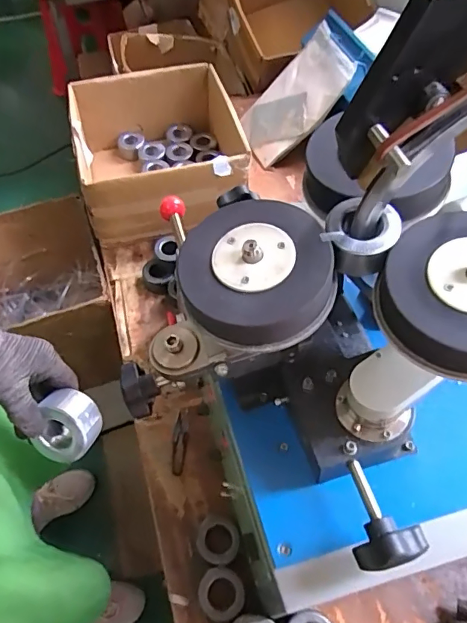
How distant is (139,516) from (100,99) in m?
1.04

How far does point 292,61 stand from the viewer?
1112 mm

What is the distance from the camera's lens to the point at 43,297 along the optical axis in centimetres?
115.5

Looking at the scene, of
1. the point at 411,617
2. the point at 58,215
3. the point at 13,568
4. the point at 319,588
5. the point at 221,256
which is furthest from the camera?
the point at 58,215

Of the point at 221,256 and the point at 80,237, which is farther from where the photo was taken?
the point at 80,237

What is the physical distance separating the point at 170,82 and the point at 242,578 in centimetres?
94.8

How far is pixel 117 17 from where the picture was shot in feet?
7.17

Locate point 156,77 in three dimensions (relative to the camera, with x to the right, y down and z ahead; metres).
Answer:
(-0.168, -0.509, 1.022)

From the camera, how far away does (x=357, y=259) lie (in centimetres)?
40.7

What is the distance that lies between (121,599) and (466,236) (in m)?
1.08

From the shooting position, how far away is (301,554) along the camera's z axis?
1.621ft

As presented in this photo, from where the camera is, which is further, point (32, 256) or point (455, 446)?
point (32, 256)

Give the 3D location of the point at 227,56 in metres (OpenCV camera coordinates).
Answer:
(-0.019, -0.730, 1.364)

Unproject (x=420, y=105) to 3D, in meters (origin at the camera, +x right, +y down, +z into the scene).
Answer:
(0.135, -0.149, 0.354)

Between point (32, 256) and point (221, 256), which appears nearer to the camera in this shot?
point (221, 256)

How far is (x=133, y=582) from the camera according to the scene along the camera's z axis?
3.701 ft

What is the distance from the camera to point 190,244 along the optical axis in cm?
41.9

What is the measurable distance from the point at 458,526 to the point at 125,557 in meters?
0.94

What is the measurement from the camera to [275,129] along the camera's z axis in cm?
107.8

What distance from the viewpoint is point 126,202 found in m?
0.84

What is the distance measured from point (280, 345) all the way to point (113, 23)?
7.567 ft

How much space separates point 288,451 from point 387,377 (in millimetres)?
166

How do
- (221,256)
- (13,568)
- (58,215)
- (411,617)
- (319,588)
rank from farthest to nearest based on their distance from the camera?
(58,215) > (411,617) > (13,568) > (319,588) > (221,256)
